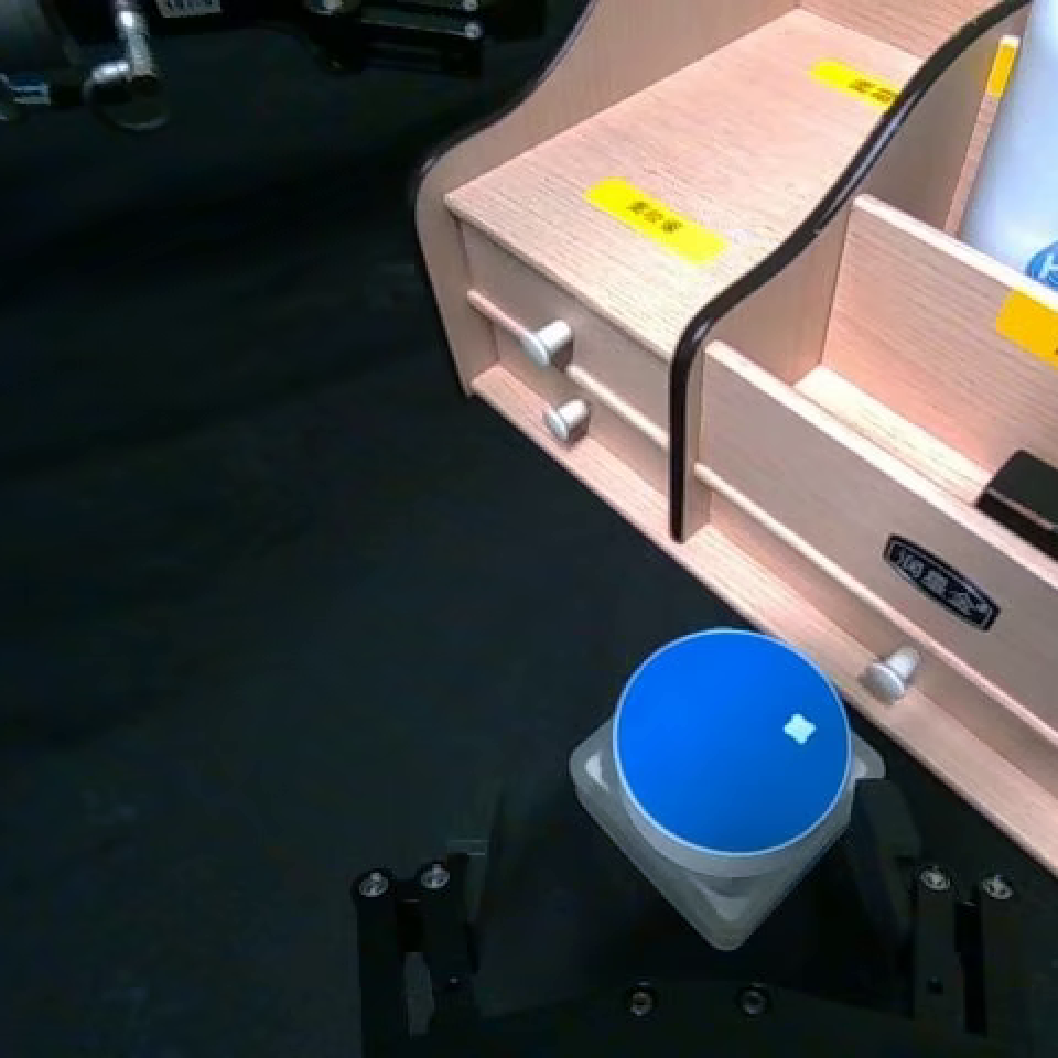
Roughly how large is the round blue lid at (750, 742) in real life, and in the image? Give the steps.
Actual span ~ 5.2 cm
Endpoints: (616, 742), (849, 742)
Apparent span = 849 - 616 = 233 px
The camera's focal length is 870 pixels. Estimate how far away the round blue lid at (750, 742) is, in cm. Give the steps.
Depth = focal length * actual span / apparent span = 870 * 5.2 / 233 = 19.4 cm
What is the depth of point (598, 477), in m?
0.30
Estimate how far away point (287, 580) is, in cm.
28.8
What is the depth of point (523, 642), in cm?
27.2
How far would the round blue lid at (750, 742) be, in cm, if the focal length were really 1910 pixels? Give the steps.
Depth = focal length * actual span / apparent span = 1910 * 5.2 / 233 = 42.6 cm
